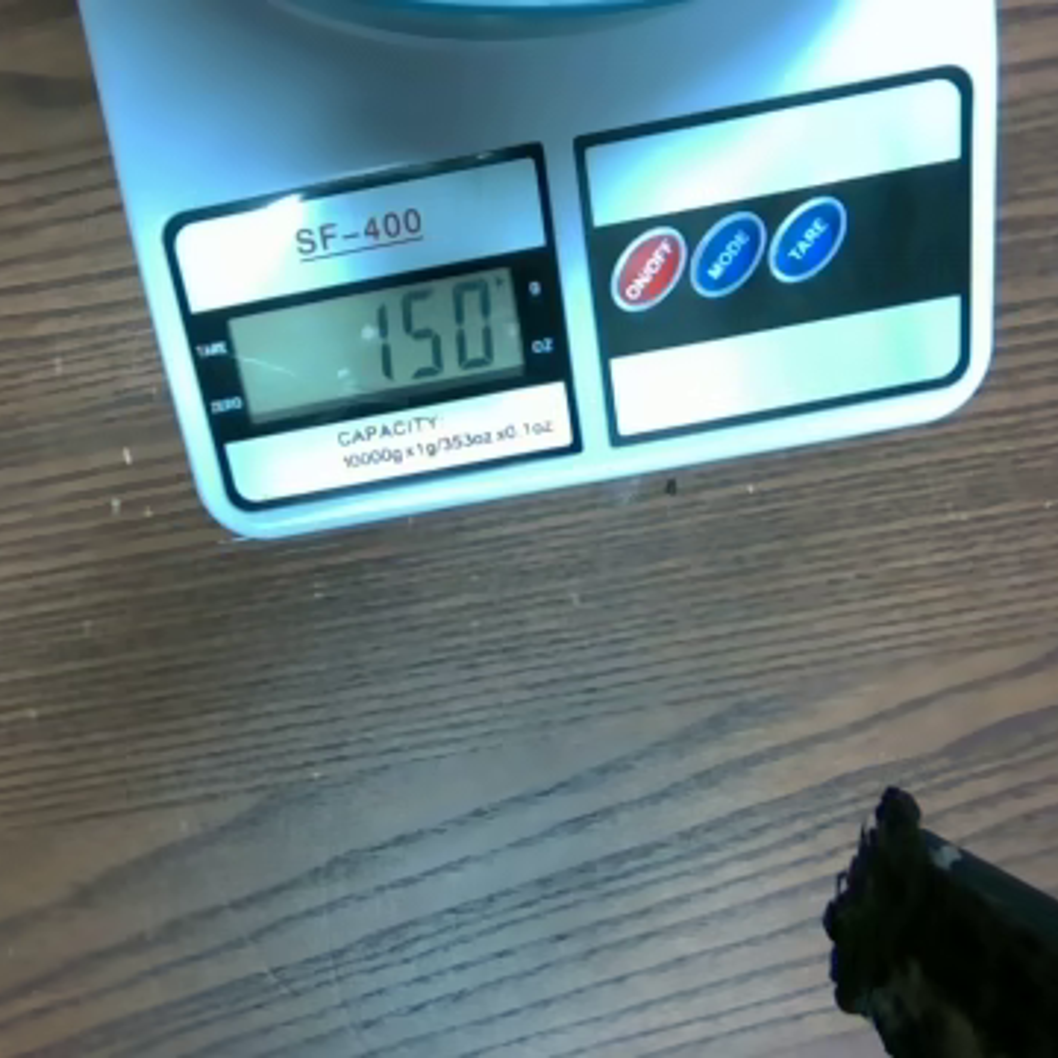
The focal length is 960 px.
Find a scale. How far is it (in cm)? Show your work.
Position in the image: (574, 248)
Endpoints: (142, 268), (991, 268)
Span in the image = 991 - 142 = 849 px
Actual span ≈ 15.4 cm
Distance = focal length · actual span / span in the image = 960 · 15.4 / 849 = 17.4 cm
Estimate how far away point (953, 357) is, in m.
0.177
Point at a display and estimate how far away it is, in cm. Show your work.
Position in the image: (424, 336)
Endpoints: (240, 371), (517, 319)
Span in the image = √((517 - 240)² + (371 - 319)²) = 282 px
Actual span ≈ 5.2 cm
Distance = focal length · actual span / span in the image = 960 · 5.2 / 282 = 17.7 cm
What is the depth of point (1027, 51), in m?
0.181
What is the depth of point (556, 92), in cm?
16.2
